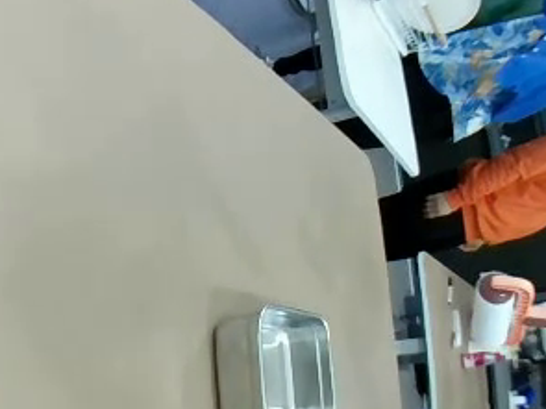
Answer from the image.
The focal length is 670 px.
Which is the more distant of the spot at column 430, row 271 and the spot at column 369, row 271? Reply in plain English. I think the spot at column 430, row 271.
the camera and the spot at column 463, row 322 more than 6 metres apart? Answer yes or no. no
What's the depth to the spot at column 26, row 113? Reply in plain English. Estimated at 0.457 metres.
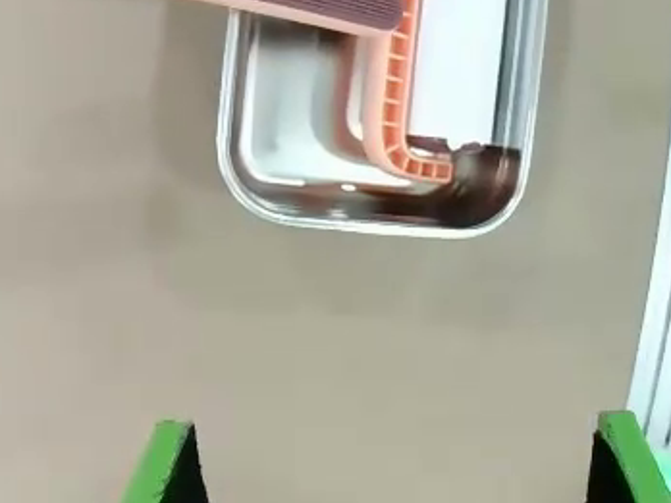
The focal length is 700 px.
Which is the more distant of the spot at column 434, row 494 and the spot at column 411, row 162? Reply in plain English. I think the spot at column 434, row 494.
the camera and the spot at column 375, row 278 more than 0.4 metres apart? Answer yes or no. no
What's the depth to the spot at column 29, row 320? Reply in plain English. Estimated at 0.304 metres.
